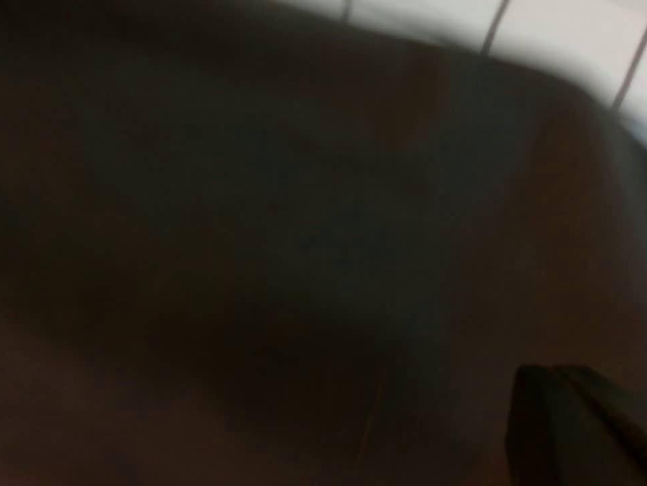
I want to know how far the shirt at (226, 236) is from the camera. A rough figure will do.
That's 8 inches.

What's the length of the vector from the shirt at (226, 236) to the point at (321, 366)? A rough figure will do.
Roughly 2 inches in a straight line.

How far apart, point to point, are the point at (247, 126) and the point at (635, 183)? A rough figure will do.
Looks like 5 inches.

